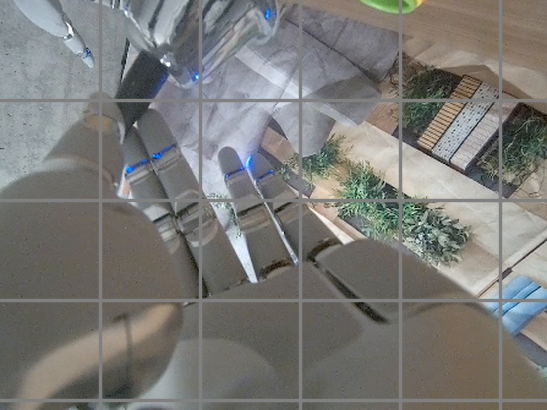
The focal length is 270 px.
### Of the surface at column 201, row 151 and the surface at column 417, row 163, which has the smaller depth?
The surface at column 417, row 163.

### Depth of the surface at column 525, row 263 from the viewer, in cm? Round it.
53 cm.

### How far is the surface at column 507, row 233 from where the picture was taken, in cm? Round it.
54 cm.

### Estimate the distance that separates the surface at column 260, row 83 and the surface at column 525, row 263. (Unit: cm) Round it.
60 cm.

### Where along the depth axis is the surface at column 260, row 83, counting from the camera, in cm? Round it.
69 cm.

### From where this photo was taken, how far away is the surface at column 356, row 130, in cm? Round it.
60 cm.

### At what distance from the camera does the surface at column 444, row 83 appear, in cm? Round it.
55 cm.

